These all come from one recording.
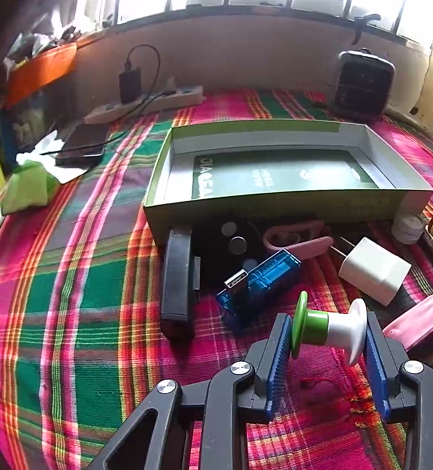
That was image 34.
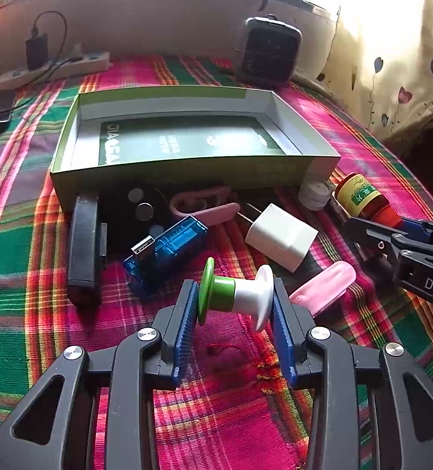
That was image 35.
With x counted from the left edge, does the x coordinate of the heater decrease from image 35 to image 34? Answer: No.
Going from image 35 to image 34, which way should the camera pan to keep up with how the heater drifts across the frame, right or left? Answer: Right.
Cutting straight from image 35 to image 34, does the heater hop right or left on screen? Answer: Right.
